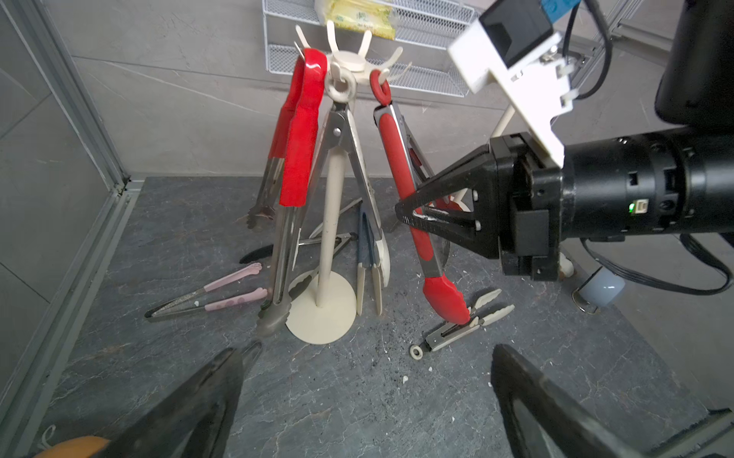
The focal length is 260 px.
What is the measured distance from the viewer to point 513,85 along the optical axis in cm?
14.1

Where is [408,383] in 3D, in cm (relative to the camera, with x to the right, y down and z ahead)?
(7.2, 26.0, 43.2)

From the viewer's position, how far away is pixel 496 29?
13.6 centimetres

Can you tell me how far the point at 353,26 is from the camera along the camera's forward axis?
40.1 cm

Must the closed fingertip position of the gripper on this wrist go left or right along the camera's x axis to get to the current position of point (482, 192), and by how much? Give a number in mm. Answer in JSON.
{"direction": "right", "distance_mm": 75}

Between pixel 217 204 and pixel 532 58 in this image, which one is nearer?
pixel 532 58

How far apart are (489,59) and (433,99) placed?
0.612 metres

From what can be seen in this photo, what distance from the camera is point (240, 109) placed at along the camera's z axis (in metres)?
0.589

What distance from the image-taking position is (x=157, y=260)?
18.79 inches

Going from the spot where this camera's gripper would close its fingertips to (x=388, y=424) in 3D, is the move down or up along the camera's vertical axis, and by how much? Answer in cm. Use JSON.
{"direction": "down", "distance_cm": 24.3}

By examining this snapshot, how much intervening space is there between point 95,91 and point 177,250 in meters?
0.333

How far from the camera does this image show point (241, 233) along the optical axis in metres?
0.554

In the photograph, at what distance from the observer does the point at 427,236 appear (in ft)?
0.710

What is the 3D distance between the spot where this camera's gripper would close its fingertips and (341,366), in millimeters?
380

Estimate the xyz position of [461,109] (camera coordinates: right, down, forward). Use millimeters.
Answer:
(277, -298, 745)

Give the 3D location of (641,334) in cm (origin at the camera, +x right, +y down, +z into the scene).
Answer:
(65.6, 26.0, 61.0)

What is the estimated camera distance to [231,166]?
672 millimetres

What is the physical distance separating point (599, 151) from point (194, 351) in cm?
52.3

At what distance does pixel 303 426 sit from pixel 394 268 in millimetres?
316

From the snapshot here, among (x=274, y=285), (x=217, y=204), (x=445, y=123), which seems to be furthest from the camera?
(x=445, y=123)

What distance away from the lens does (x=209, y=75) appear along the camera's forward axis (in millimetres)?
529

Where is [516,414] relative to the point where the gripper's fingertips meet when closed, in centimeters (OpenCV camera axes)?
(4.8, 0.9, -1.3)

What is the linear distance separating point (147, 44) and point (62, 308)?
45.5cm

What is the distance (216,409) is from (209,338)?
1.329 ft

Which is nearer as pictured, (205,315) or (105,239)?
(205,315)

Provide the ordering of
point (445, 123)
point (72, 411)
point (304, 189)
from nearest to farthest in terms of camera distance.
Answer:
point (304, 189) → point (72, 411) → point (445, 123)

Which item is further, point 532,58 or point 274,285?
point 274,285
